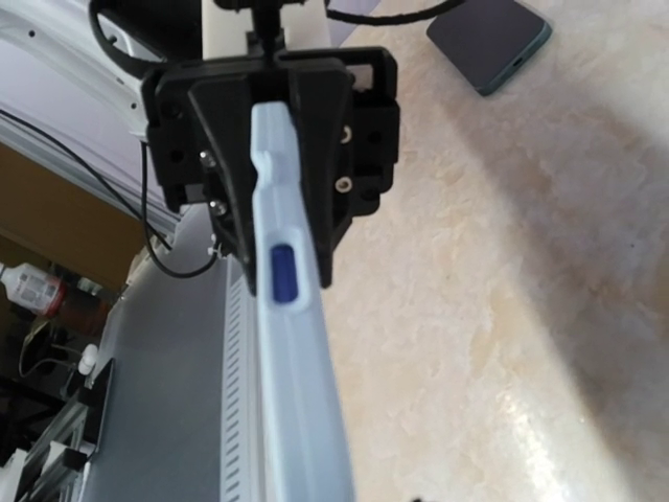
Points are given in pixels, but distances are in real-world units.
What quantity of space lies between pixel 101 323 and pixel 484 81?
85.2 cm

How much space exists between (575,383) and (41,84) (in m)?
0.770

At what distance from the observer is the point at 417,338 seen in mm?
311

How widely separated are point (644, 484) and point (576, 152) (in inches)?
7.03

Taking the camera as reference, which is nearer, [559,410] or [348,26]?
[559,410]

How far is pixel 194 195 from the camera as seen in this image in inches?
8.94

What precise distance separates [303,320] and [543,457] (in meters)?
0.171

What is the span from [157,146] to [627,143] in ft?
0.750

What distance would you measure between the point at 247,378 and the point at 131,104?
26.1 centimetres

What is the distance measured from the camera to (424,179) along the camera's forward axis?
1.257 ft

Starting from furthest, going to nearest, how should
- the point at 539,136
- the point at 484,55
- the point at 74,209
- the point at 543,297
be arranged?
the point at 74,209 > the point at 484,55 > the point at 539,136 > the point at 543,297

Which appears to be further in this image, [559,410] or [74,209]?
[74,209]

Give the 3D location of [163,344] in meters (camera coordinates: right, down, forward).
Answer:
(-0.207, 0.116, 0.645)

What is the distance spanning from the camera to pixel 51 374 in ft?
11.478

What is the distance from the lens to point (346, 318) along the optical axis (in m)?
0.378

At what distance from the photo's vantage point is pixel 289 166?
13.8 centimetres

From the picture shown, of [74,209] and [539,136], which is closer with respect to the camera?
[539,136]

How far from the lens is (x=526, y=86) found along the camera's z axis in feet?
1.112

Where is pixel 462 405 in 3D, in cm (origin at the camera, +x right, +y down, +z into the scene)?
(6.8, 7.8, 26.1)

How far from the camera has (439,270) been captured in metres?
0.324

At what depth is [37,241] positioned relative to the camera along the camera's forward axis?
156.7 cm

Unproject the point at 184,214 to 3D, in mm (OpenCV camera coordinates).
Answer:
(-236, -59, 853)

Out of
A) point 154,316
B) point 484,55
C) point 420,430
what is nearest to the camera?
point 420,430
